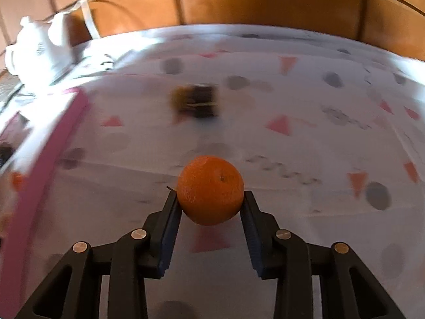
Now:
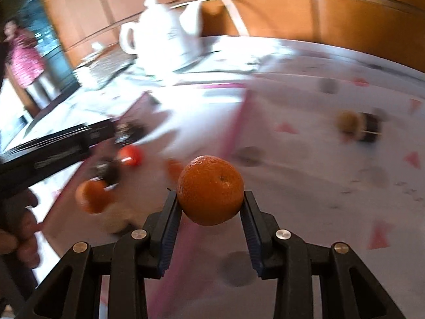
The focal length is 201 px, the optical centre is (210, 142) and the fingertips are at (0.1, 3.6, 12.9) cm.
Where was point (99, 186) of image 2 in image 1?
out of view
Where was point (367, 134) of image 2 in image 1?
[197, 107]
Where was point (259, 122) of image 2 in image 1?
[90, 121]
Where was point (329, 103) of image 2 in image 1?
[168, 84]
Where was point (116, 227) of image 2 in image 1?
out of view
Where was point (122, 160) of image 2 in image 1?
out of view
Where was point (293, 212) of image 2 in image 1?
[97, 212]
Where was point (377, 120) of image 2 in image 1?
[213, 88]
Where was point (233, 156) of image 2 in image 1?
[59, 161]
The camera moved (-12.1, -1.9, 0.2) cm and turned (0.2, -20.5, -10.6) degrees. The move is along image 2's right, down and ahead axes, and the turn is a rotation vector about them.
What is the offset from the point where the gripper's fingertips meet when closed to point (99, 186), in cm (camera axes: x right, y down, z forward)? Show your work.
Match in image 1: out of view, so can't triangulate
Depth ≈ 19.2 cm
Right of the camera ≈ -12.1 cm
Down from the camera ≈ 4.8 cm
From the fingertips = (right, down, depth) - fingertips = (-12.1, 4.8, 19.2) - (0.1, 3.6, 12.9) = (-12.2, 1.2, 6.3) cm
Between the fingers? no
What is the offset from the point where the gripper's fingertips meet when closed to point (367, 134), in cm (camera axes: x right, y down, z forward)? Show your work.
Match in image 1: (197, 107)
Lens distortion: too large to triangulate
Depth ≈ 18.2 cm
Right of the camera ≈ 18.5 cm
Down from the camera ≈ -1.0 cm
From the fingertips = (right, down, depth) - fingertips = (18.5, -1.0, 18.2) - (0.1, 3.6, 12.9) = (18.4, -4.6, 5.3) cm
Between the fingers? no
